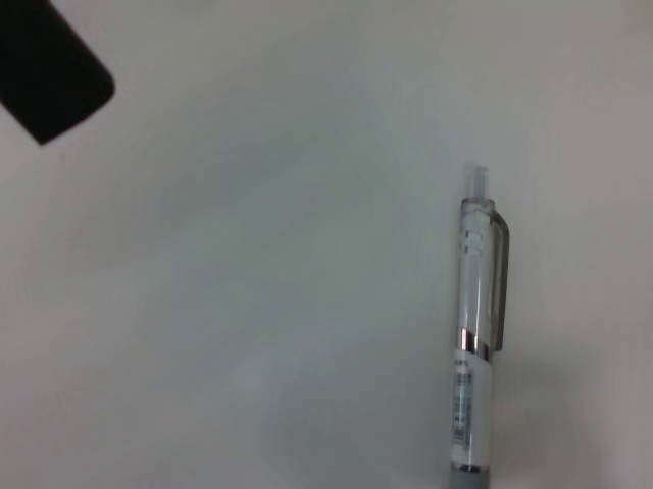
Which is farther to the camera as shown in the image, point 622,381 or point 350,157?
point 350,157

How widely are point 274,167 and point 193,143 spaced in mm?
32

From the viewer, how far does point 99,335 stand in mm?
212

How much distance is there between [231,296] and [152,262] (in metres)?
0.031

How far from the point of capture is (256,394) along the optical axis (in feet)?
0.661

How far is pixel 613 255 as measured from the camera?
0.647 feet

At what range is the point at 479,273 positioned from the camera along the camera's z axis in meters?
0.198

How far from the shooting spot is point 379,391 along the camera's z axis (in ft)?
0.647

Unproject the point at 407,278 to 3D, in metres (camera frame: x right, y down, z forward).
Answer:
(0.024, 0.011, 0.203)

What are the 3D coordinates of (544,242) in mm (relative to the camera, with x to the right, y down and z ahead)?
(68, -1, 200)

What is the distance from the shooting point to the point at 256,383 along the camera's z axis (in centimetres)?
20.2

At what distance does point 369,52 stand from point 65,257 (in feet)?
0.424

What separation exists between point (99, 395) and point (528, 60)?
184 mm

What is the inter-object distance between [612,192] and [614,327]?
44 millimetres

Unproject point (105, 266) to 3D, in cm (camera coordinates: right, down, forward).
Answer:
(-7.9, 0.7, 21.6)

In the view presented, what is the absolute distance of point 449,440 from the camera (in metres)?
0.191

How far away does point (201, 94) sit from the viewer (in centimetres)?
22.5

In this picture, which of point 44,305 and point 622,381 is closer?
point 622,381

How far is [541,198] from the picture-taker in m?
0.203

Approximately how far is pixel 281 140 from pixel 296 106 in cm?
1.3
